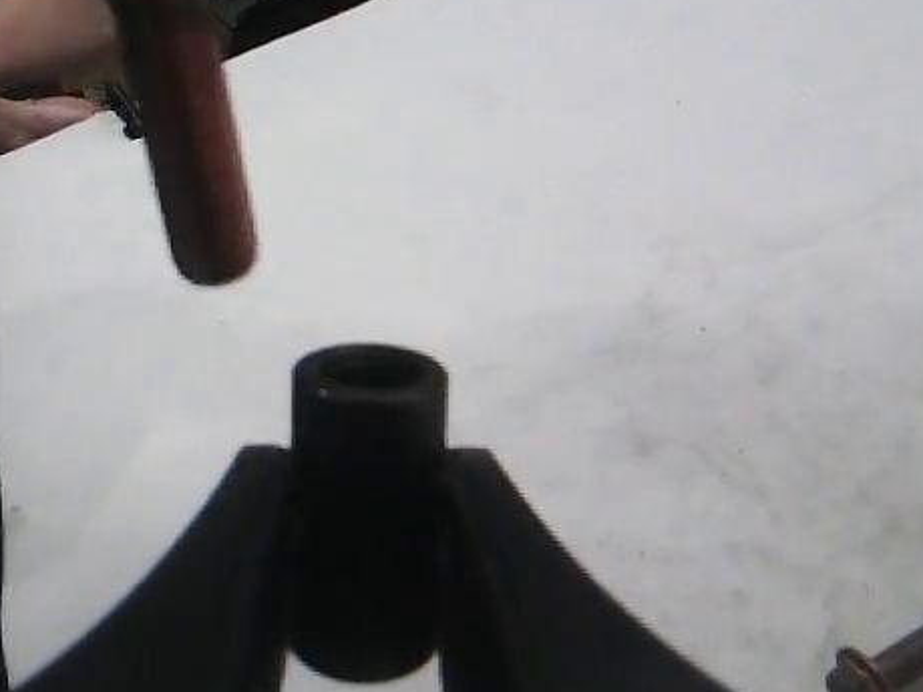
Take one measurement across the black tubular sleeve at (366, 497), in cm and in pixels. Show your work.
True size ≈ 3.7 cm
Endpoints: (363, 683), (369, 345)
Apparent size = sqrt((369 - 363)^2 + (683 - 345)^2) = 338 px
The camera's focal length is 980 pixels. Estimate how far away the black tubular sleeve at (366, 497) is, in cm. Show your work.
Distance = focal length * true size / apparent size = 980 * 3.7 / 338 = 10.7 cm
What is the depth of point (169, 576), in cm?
8.6
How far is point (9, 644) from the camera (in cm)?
36.5
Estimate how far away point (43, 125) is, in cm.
72.1
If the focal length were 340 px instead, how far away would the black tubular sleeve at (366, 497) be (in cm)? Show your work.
Distance = focal length * true size / apparent size = 340 * 3.7 / 338 = 3.7 cm
